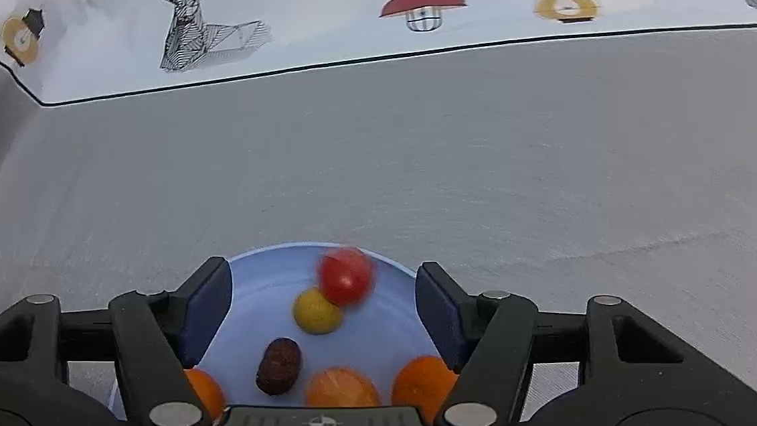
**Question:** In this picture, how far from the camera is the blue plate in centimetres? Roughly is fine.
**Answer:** Around 26 centimeters

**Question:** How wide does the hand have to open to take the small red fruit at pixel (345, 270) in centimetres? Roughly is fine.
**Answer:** Around 3 centimeters

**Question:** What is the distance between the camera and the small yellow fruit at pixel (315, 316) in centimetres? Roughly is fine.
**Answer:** Around 26 centimeters

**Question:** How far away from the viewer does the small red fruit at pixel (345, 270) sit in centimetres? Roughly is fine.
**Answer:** Around 26 centimeters

